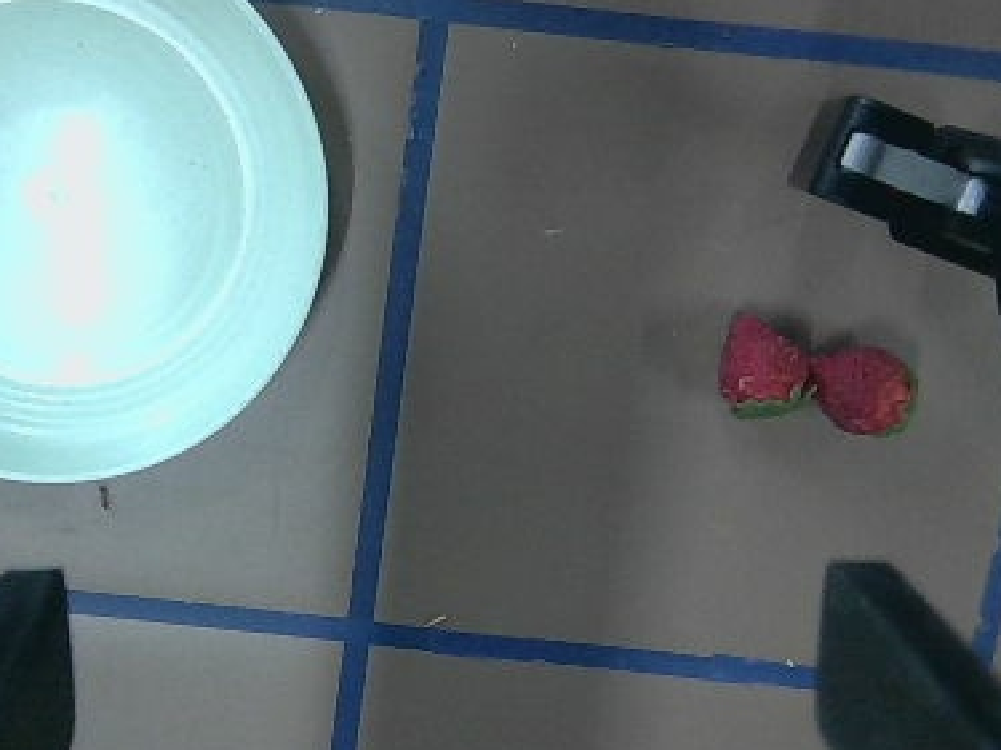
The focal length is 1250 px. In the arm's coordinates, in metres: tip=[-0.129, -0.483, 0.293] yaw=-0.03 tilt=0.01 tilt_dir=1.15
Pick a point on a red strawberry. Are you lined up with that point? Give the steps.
Red strawberry: pixel (767, 366)
Where the gripper would land: (401, 234)
Offset right in the image ≈ 0.125 m
Offset up in the image ≈ -0.044 m
Image right, in the arm's axes = (cos(yaw), sin(yaw)) = (cos(-0.03), sin(-0.03)) = (1.000, -0.030)
Image up, in the arm's axes = (-sin(yaw), cos(yaw)) = (0.030, 1.000)
Move = offset right × image right + offset up × image up = 0.125 × (1.000, -0.030) + (-0.044) × (0.030, 1.000) = (0.124, -0.048) m
Target = tip + move = (-0.129, -0.483) + (0.124, -0.048) = (-0.005, -0.531) m
Length of the move = √(0.124² + (-0.048)²) = 0.133 m
Lined up (within 0.02 m)? 0.133 ≥ 0.02, so no
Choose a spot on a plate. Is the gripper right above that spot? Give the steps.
Plate: pixel (38, 161)
Where the gripper would land: (401, 234)
Offset right in the image ≈ -0.127 m
Offset up in the image ≈ 0.028 m
Image right, in the arm's axes = (cos(yaw), sin(yaw)) = (cos(-0.03), sin(-0.03)) = (1.000, -0.030)
Image up, in the arm's axes = (-sin(yaw), cos(yaw)) = (0.030, 1.000)
Move = offset right × image right + offset up × image up = -0.127 × (1.000, -0.030) + 0.028 × (0.030, 1.000) = (-0.126, 0.032) m
Target = tip + move = (-0.129, -0.483) + (-0.126, 0.032) = (-0.255, -0.451) m
Length of the move = √((-0.126)² + 0.032²) = 0.130 m
Lined up (within 0.02 m)? 0.130 ≥ 0.02, so no
